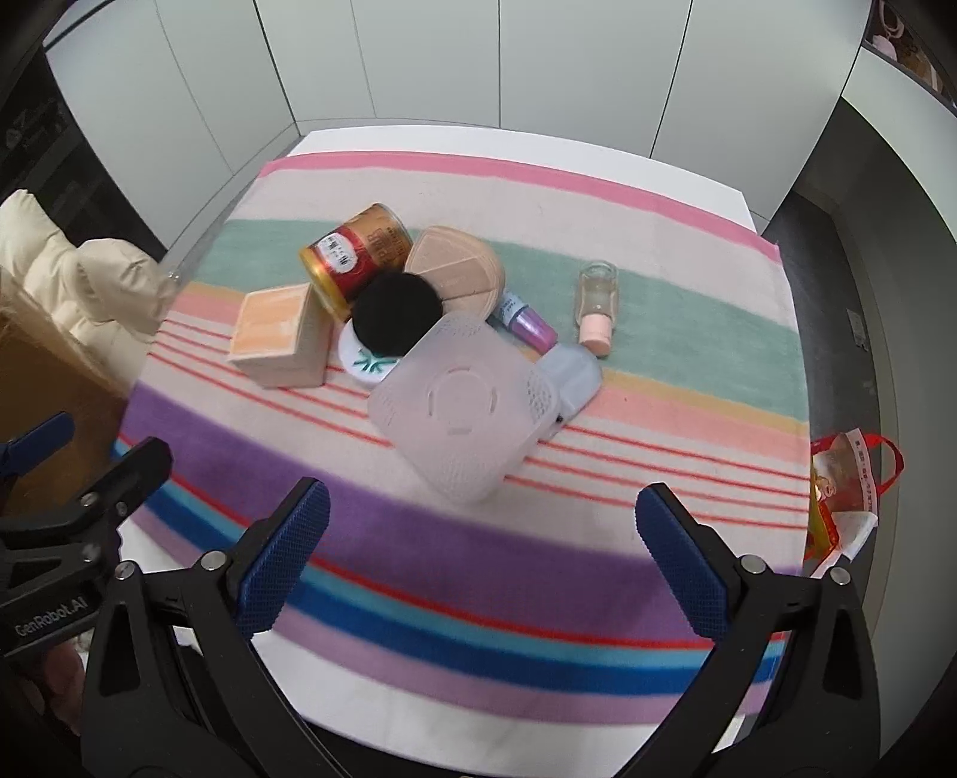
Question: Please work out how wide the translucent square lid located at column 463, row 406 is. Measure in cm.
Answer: The translucent square lid located at column 463, row 406: about 8.1cm.

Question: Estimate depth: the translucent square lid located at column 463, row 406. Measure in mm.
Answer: Roughly 183mm.

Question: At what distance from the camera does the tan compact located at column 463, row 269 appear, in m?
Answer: Around 0.204m.

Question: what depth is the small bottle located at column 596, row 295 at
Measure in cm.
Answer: 22.2cm or so.

